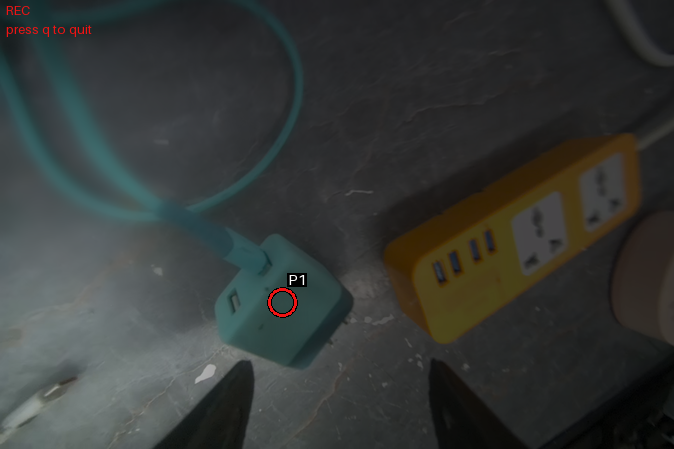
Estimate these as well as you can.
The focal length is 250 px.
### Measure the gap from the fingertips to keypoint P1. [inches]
about 1.3in

